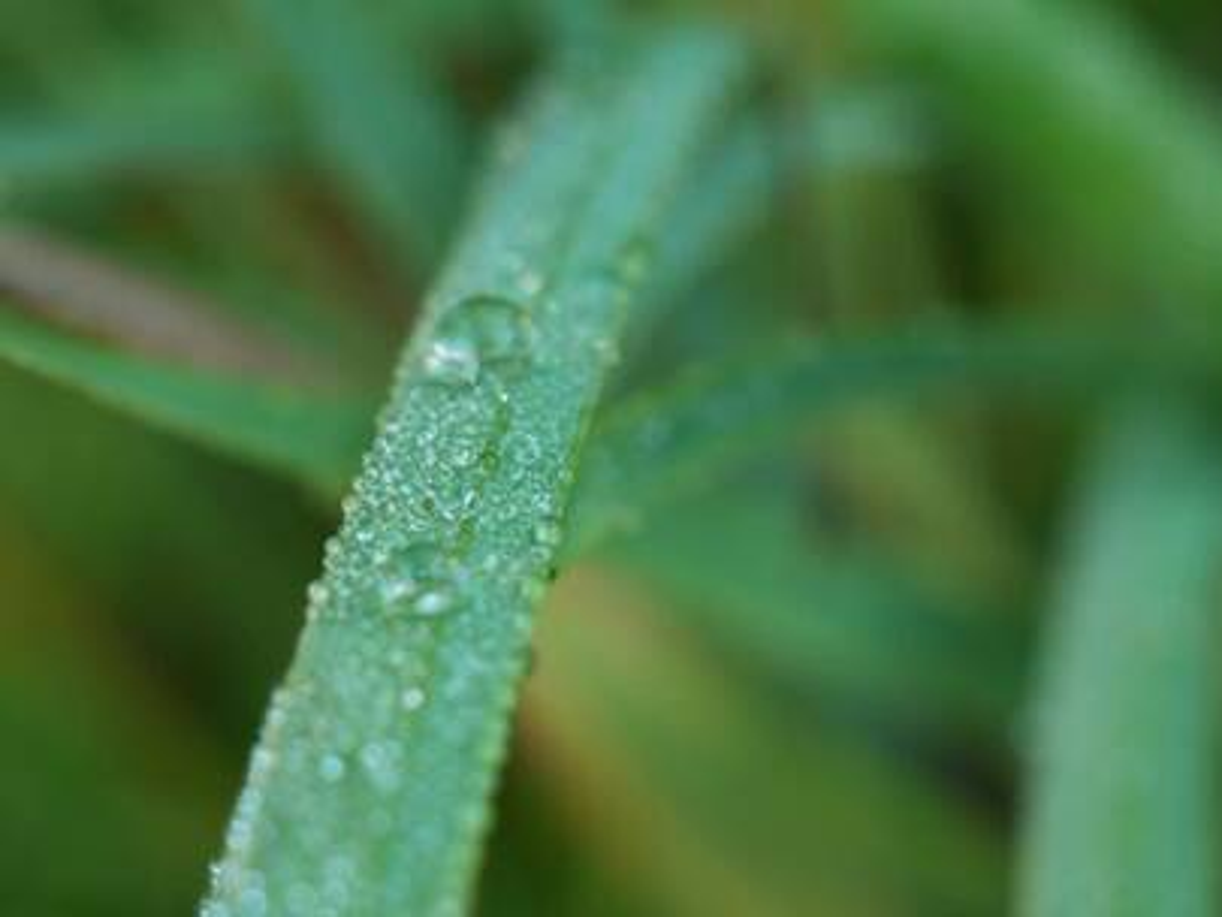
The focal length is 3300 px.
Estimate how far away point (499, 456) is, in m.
0.07
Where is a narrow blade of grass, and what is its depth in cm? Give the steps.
Location: (798, 396)
Edge pixels: (586, 469), (1081, 336)
Apparent size = √((1081 - 586)² + (469 - 336)²) = 513 px
Real size ≈ 1.3 cm
Depth = focal length × real size / apparent size = 3300 × 1.3 / 513 = 8.4 cm
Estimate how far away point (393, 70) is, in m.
0.10
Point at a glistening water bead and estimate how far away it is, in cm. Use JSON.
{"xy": [478, 342], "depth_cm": 7.3}
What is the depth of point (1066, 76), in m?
0.11
